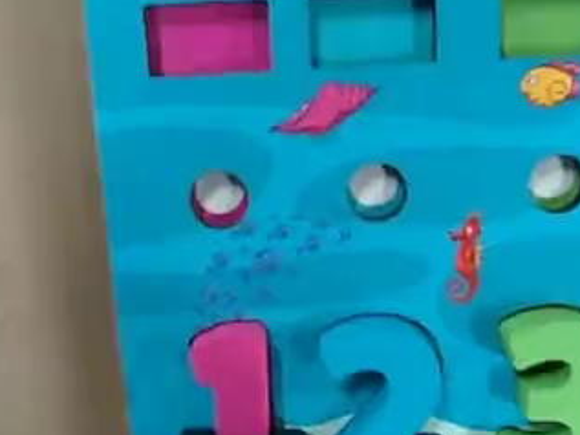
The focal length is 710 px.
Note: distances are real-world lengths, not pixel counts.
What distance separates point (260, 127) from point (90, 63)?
37mm

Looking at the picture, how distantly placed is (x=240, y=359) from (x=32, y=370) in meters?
0.052

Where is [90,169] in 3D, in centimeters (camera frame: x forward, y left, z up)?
(15.4, 4.3, 1.0)

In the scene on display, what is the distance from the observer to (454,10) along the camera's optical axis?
140mm

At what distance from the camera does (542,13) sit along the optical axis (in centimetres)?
14.2

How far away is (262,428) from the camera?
0.152m

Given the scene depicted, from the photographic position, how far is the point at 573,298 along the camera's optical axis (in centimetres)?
15.0

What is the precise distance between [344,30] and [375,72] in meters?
0.011

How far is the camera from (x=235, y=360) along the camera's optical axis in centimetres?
15.0

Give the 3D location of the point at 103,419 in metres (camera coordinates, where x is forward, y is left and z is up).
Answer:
(0.166, 0.044, -0.048)

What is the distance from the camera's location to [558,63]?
142 mm

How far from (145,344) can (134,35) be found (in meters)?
0.065

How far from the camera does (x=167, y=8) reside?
143mm

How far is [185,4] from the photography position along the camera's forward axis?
0.466ft

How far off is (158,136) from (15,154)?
0.110 feet

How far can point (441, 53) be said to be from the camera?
0.142 metres

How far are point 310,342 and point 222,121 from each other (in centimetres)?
5.1

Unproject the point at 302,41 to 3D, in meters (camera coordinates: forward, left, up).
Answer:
(0.142, -0.003, 0.035)
